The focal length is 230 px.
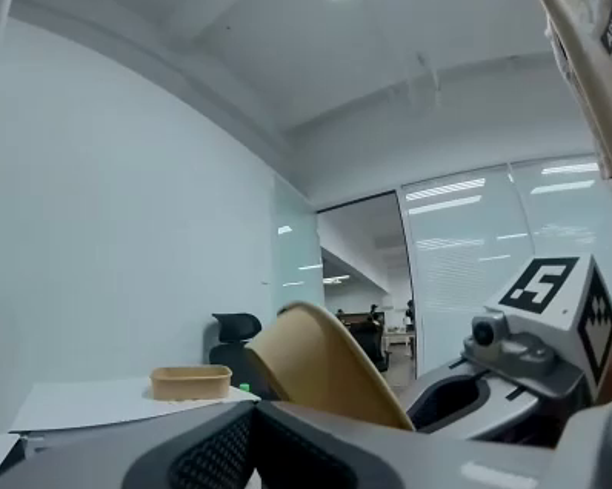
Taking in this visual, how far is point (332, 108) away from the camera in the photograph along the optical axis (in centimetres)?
268.6

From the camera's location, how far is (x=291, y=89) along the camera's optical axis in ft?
7.956

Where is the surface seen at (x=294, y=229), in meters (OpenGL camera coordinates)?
(-0.105, 0.137, -2.179)

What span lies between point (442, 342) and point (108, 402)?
91.62 inches

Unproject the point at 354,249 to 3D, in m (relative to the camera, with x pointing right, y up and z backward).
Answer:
(0.846, -0.084, -4.116)

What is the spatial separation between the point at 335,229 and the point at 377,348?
1898 mm

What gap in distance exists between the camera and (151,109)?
1.092 m

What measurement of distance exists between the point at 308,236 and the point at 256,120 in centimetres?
133.4

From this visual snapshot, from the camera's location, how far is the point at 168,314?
0.933m

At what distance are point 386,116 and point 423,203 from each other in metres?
1.076

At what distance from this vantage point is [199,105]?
1.695 m

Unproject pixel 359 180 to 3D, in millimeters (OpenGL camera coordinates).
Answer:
(563, 678, -2505)

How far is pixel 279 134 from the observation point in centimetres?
273.1

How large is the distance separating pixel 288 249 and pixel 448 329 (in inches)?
62.68

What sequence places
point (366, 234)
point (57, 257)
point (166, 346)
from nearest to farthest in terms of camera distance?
point (57, 257) < point (166, 346) < point (366, 234)

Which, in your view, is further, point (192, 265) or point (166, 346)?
point (192, 265)

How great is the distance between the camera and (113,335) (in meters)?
0.677

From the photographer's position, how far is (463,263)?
6.420 ft

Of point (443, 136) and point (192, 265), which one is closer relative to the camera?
point (192, 265)

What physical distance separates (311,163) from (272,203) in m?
1.071

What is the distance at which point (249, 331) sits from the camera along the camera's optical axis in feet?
3.932

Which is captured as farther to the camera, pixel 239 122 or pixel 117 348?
pixel 239 122

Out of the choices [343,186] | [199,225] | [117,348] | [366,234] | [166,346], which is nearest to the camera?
[117,348]
